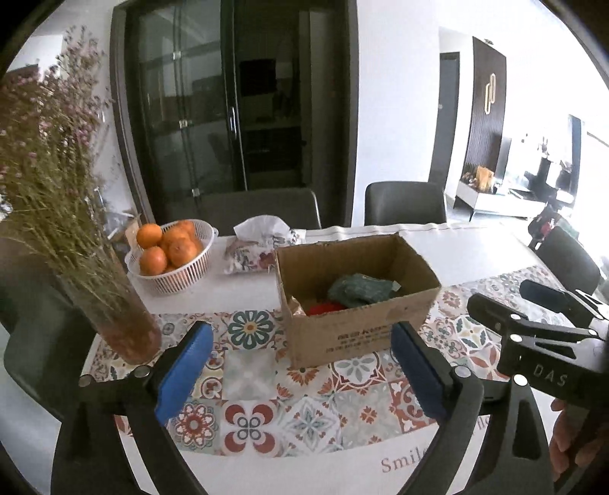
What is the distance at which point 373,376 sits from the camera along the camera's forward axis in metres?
0.347

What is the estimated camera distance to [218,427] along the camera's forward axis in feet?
0.911

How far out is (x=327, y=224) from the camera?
1.922 metres

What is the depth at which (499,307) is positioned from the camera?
0.348 feet

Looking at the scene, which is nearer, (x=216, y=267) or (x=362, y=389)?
(x=362, y=389)

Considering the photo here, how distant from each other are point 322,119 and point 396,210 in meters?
1.024

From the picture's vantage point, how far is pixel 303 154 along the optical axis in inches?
61.57

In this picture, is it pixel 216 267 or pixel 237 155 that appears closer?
pixel 216 267

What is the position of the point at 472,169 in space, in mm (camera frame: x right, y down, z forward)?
(2110, -1100, 2161)

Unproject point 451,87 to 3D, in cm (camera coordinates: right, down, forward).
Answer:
(188.4, -216.1, 188.6)

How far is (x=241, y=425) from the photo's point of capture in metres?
0.285

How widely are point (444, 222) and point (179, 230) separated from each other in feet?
2.978

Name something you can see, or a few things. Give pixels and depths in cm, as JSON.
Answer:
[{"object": "open cardboard box", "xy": [358, 328], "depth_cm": 30.7}, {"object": "folded dark green cloth", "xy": [360, 289], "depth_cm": 35.3}, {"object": "floral tissue pack", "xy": [259, 244], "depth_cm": 54.7}]

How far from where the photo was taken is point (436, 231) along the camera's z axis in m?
0.699

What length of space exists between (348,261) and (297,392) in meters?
0.245

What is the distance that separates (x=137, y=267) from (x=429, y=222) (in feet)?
3.119

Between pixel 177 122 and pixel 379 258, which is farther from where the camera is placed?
pixel 177 122

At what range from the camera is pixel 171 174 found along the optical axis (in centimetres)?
139.3
